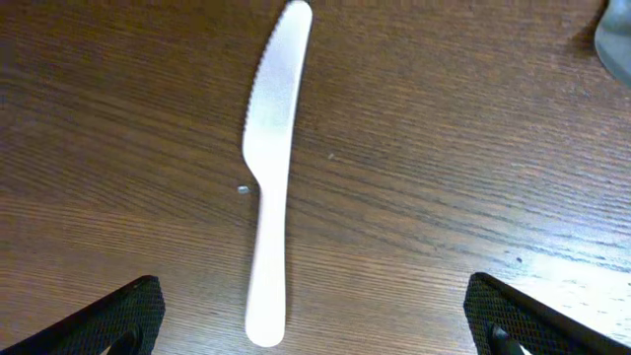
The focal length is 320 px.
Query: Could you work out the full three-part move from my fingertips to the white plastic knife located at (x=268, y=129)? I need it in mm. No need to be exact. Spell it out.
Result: Left by twenty-one millimetres, up by twenty-eight millimetres, forward by sixty-nine millimetres
